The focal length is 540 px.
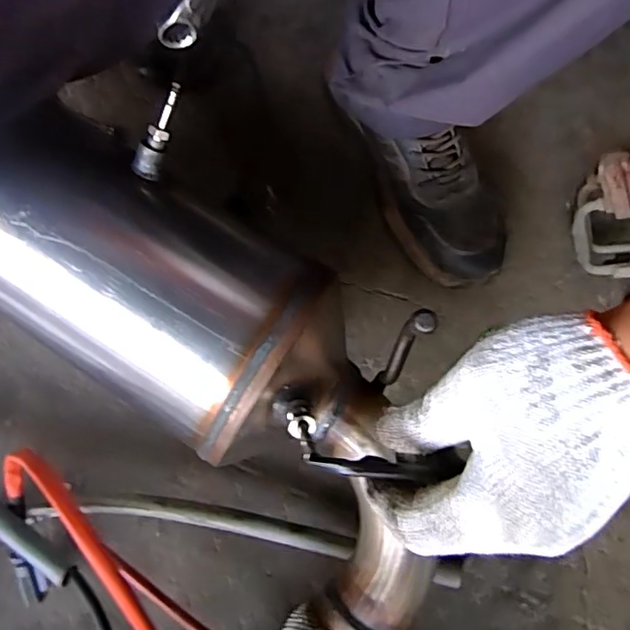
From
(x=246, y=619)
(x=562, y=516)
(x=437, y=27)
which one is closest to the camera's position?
(x=562, y=516)

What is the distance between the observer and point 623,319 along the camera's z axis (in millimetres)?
230

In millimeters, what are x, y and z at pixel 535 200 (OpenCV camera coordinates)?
(228, -123, 583)

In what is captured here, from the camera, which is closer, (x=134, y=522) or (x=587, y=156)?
(x=134, y=522)

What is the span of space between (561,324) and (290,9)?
0.504 m

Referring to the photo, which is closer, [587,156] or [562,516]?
[562,516]

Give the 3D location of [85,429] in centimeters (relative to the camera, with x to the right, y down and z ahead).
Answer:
(-20.2, 9.8, 46.9)

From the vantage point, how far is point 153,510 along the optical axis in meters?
0.418

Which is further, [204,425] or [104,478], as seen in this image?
[104,478]

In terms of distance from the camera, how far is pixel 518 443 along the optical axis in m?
0.234

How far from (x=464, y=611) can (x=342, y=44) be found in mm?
495

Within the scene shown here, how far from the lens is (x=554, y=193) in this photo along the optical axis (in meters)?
0.586

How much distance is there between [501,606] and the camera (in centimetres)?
47.5

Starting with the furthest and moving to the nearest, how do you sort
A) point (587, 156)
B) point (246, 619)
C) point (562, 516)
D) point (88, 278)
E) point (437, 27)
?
point (587, 156) > point (246, 619) > point (437, 27) > point (88, 278) > point (562, 516)

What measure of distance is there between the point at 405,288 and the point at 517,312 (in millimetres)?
105

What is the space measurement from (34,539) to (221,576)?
0.152 metres

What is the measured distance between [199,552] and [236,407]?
0.216 metres

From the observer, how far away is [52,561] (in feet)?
1.214

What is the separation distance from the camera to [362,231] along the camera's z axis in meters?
0.551

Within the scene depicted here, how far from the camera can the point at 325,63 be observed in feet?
1.945

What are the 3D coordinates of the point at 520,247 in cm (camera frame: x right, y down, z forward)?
(20.2, -7.0, 55.7)

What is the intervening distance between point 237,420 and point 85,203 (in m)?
0.167

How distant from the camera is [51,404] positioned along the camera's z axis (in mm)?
466
